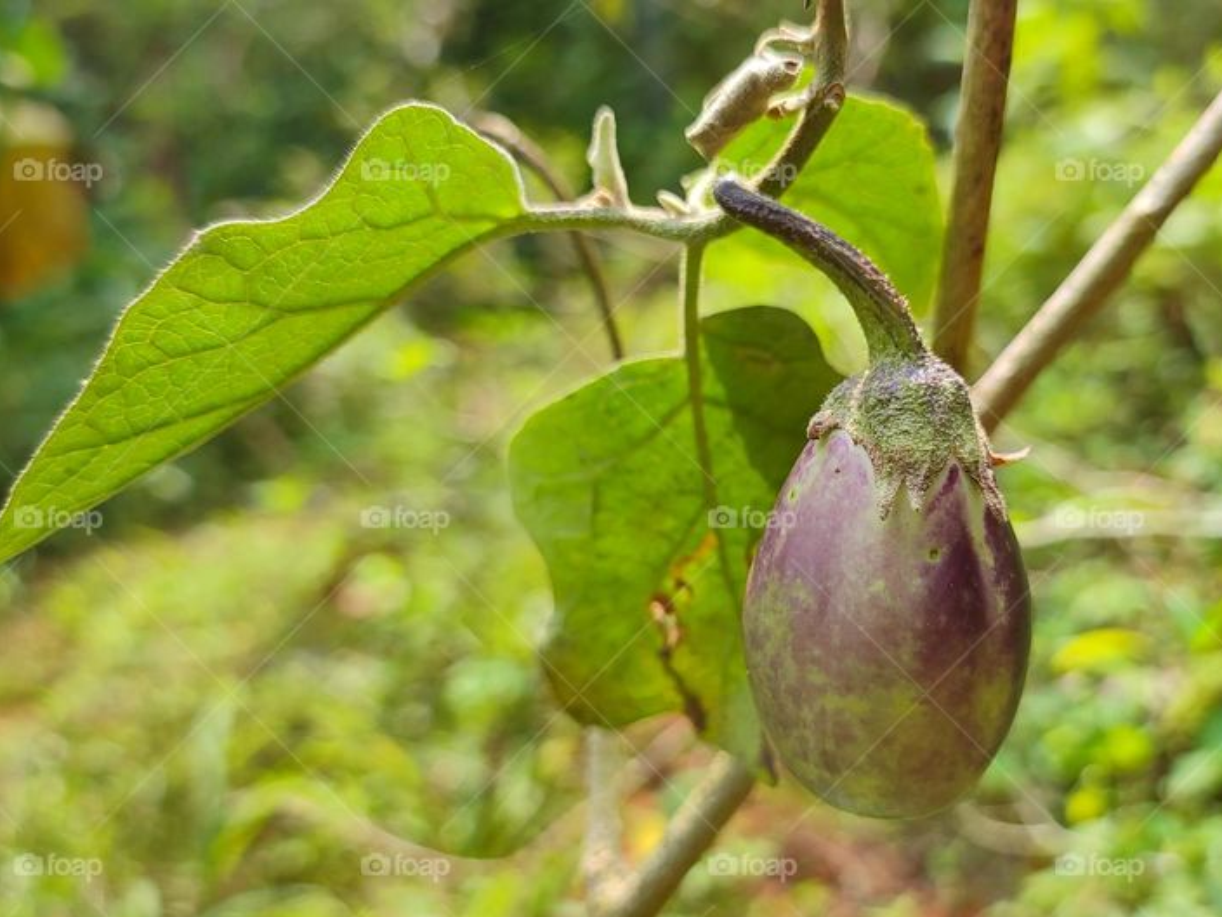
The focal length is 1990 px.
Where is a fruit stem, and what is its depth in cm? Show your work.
Location: (835, 266)
Edges: (721, 179), (926, 349)
Size in pixels = sqrt((926 - 721)**2 + (349 - 179)**2) = 266 px
Actual size ~ 4.0 cm
Distance = focal length * actual size / size in pixels = 1990 * 4.0 / 266 = 29.9 cm
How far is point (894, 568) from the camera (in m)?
0.29
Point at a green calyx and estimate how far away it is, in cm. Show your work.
Location: (898, 374)
Edges: (731, 179), (998, 516)
Size in pixels = sqrt((998 - 731)**2 + (516 - 179)**2) = 430 px
Actual size ~ 6.5 cm
Distance = focal length * actual size / size in pixels = 1990 * 6.5 / 430 = 30.1 cm
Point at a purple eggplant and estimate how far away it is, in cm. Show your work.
Location: (886, 572)
Edges: (854, 249), (906, 817)
Size in pixels = sqrt((906 - 854)**2 + (817 - 249)**2) = 570 px
Actual size ~ 8.6 cm
Distance = focal length * actual size / size in pixels = 1990 * 8.6 / 570 = 30.0 cm
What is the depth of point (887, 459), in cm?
29.6
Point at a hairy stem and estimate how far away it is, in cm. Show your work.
Location: (693, 365)
Edges: (686, 247), (710, 507)
Size in pixels = sqrt((710 - 686)**2 + (507 - 247)**2) = 261 px
Actual size ~ 4.7 cm
Distance = focal length * actual size / size in pixels = 1990 * 4.7 / 261 = 35.8 cm
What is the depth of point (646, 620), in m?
0.39
